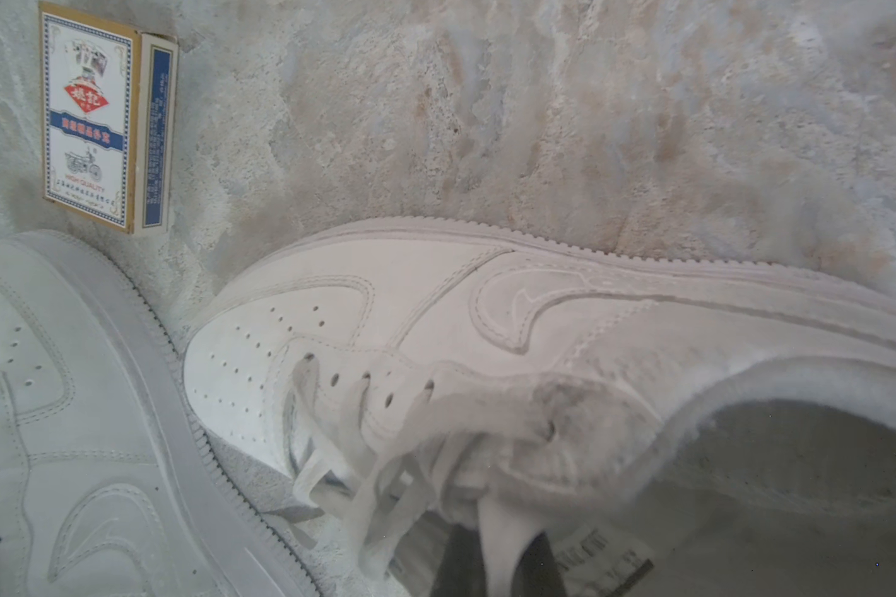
How wide is the playing-card box at <98, 119>, so I know how far to open the claw? (in centimeters)
Answer: 5.7
Let me know the depth of the playing-card box at <98, 119>. (in centimeters)
Answer: 18.5
